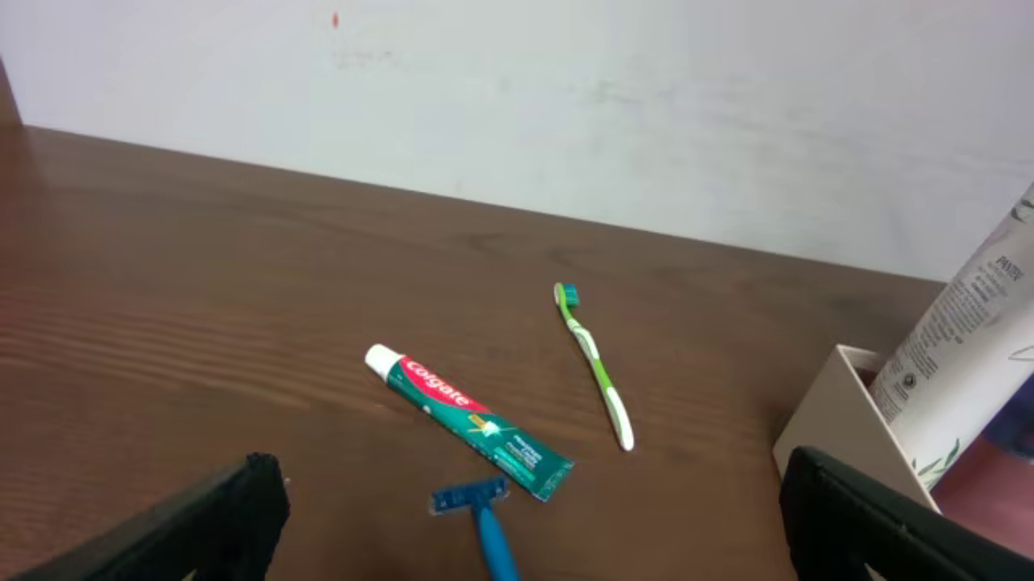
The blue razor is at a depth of 11.1 in.
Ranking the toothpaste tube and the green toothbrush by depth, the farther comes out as the green toothbrush.
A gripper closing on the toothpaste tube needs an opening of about 0.9 in.
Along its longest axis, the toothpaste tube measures 5.7 in.
